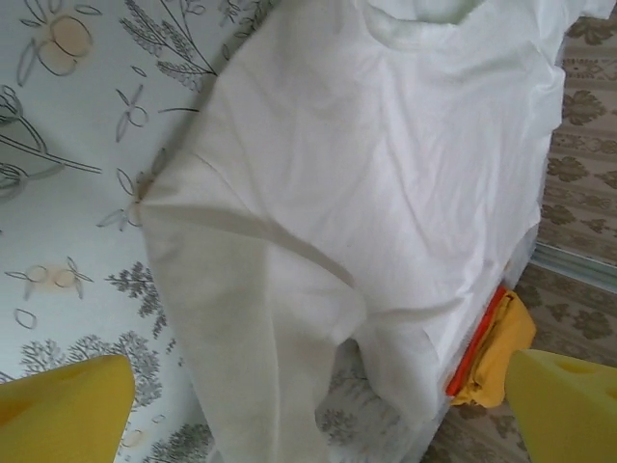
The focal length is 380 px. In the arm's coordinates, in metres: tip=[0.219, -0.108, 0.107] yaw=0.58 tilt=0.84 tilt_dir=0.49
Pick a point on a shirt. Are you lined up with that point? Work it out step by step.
Shirt: pixel (386, 164)
Where the gripper would land if it went straight down: (143, 245)
Gap right in the image ≈ 0.173 m
Gap up in the image ≈ -0.014 m, ignoring height (the point only appears above the landing spot because of the viewpoint)
Image right, in the arm's axes = (cos(yaw), sin(yaw)) = (cos(0.58), sin(0.58)) = (0.836, 0.548)
Image up, in the arm's axes = (-sin(yaw), cos(yaw)) = (-0.548, 0.836)
Move = gap right × image right + gap up × image up = 0.173 × (0.836, 0.548) + (-0.014) × (-0.548, 0.836) = (0.152, 0.083) m
Target = tip + move = (0.219, -0.108) + (0.152, 0.083) = (0.371, -0.025) m
Length of the move = √(0.152² + 0.083²) = 0.173 m
Lined up (within 0.02 m)? 0.173 ≥ 0.02, so no
